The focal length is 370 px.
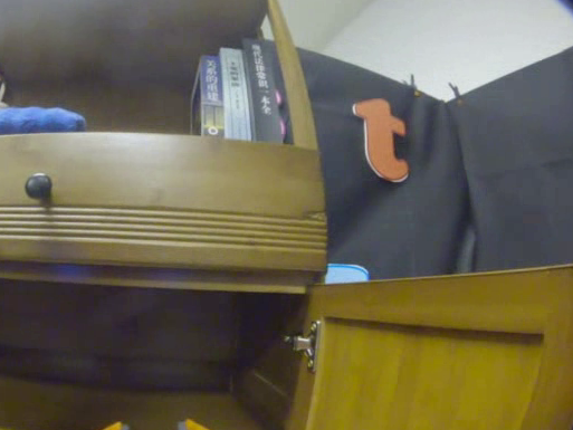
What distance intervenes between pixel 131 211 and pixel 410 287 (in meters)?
0.226

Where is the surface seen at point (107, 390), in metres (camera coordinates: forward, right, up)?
(0.439, -0.262, -0.310)

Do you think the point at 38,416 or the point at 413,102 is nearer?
the point at 38,416

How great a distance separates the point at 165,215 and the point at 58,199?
96 mm

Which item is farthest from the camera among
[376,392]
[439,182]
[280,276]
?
[439,182]

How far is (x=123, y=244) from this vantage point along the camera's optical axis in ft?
0.871

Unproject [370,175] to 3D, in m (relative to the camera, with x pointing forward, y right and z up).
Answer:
(0.937, 0.228, 0.120)

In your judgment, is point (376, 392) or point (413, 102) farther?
point (413, 102)

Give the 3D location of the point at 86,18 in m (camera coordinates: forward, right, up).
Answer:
(0.467, -0.287, 0.410)

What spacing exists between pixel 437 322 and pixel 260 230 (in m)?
0.177

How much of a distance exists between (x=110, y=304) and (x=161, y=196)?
34.1 centimetres

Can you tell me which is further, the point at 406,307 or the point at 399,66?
the point at 399,66

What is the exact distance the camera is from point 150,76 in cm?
63.4

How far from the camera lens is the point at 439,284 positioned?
20.3 centimetres

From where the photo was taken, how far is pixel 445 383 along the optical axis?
177 mm

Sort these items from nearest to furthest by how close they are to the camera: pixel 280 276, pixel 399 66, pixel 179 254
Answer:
pixel 179 254, pixel 280 276, pixel 399 66

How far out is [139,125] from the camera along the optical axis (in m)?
0.603

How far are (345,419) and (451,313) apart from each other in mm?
145

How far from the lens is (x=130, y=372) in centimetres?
49.4

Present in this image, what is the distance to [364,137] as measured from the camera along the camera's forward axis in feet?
3.172

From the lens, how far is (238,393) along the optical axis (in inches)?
19.87

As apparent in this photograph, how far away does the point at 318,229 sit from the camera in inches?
13.53

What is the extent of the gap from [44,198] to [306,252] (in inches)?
9.41
